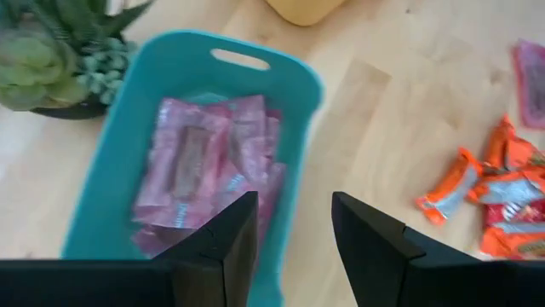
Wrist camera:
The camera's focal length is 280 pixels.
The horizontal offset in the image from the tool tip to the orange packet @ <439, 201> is 15.2 cm right.
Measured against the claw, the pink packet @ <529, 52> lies right.
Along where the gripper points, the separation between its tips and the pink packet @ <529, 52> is 26.8 cm.
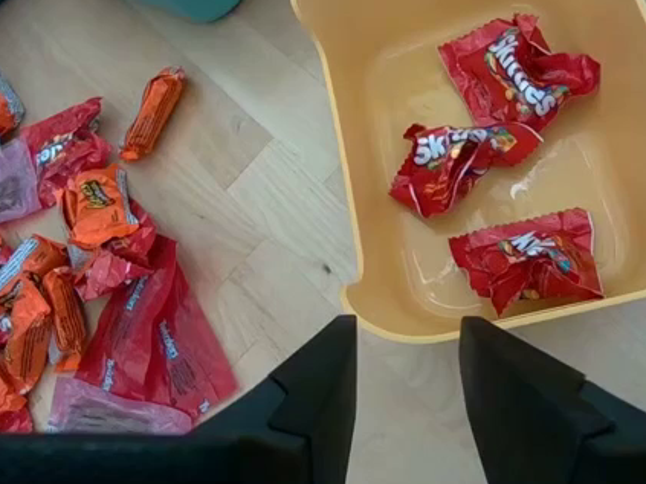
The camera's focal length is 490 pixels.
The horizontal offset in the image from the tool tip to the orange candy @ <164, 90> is 15.1 cm left.
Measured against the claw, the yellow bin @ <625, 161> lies right.
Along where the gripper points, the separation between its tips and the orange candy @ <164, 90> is 26.0 cm.
